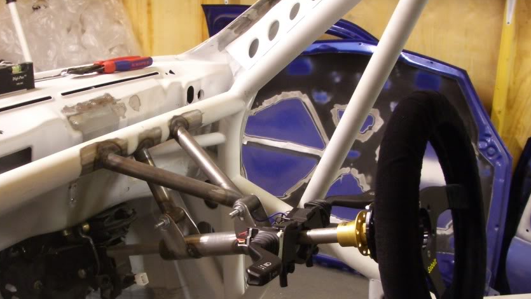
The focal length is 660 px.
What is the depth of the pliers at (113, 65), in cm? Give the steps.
Edges: (62, 72), (152, 60)
True span across the line of sight ≈ 19.0 cm
Apparent span = √((152 - 62)² + (72 - 60)²) = 91 px
Distance = focal length · true span / apparent span = 660 · 19.0 / 91 = 137.8 cm
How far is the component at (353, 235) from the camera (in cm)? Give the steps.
Edges: (363, 209), (363, 255)
True span across the line of sight ≈ 6.3 cm
Apparent span = 255 - 209 = 46 px
Distance = focal length · true span / apparent span = 660 · 6.3 / 46 = 90.4 cm
